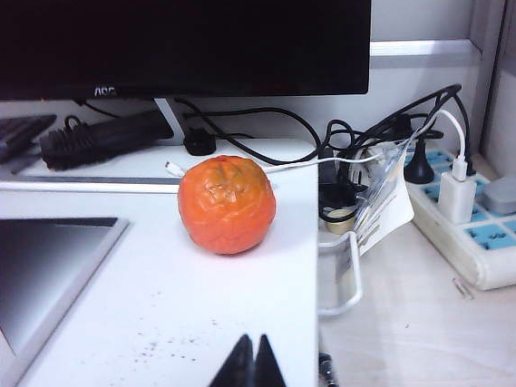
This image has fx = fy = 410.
claw tip to the white power strip seen at (479, 229) distance: 33.6 cm.
lateral correction for the orange seen at (226, 204): Left by 4.2 cm.
